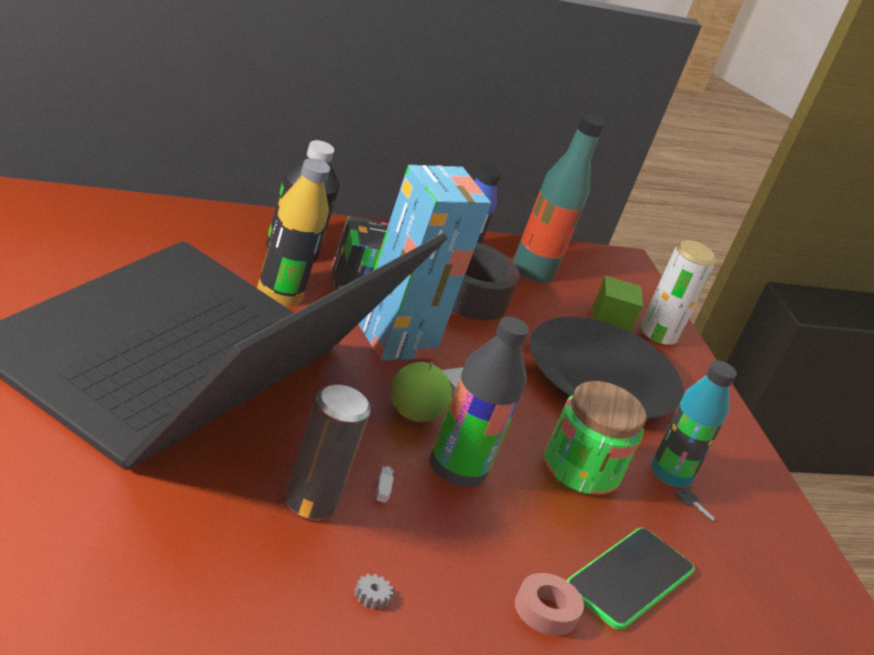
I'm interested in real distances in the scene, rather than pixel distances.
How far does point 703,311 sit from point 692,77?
1.97 m

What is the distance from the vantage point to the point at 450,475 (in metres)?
1.57

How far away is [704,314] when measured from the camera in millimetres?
3206

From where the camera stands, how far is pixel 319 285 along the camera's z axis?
181.4 cm

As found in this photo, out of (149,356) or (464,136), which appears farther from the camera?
(464,136)

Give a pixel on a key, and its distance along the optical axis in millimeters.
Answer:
[692,500], 1676 millimeters

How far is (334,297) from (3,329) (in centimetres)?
37.3

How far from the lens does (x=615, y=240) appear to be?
13.103ft

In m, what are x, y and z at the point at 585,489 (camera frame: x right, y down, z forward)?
(0.161, 0.175, 1.623)

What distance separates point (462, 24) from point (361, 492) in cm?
72.5

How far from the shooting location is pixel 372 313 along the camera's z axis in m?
1.74

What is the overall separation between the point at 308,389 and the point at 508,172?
2.036ft

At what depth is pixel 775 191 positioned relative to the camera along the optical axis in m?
3.02

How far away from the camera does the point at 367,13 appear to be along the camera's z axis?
1920 mm

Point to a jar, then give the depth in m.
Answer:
(595,438), 1.588 m

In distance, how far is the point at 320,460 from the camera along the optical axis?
1.42 metres

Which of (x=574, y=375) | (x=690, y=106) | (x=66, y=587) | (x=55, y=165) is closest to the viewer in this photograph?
(x=66, y=587)

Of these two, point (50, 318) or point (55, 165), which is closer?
point (50, 318)

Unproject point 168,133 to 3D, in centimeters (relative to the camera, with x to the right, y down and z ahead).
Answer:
(-34.8, -25.2, 195.0)
